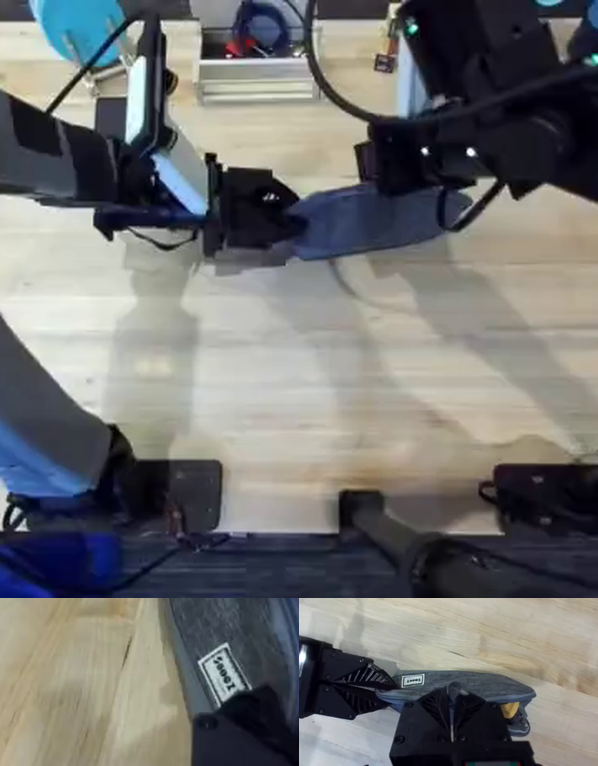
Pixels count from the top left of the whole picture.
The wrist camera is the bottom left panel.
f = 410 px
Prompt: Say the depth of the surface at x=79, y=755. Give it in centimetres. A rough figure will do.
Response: About 24 cm.

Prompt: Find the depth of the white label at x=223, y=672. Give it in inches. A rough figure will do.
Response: Around 9 in.

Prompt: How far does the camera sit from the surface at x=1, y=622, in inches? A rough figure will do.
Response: Around 13 in.

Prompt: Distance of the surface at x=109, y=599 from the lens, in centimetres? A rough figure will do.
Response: Its depth is about 33 cm.

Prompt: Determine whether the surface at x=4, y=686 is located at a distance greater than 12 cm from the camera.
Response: yes

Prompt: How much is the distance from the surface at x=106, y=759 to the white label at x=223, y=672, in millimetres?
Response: I'd say 84 mm.

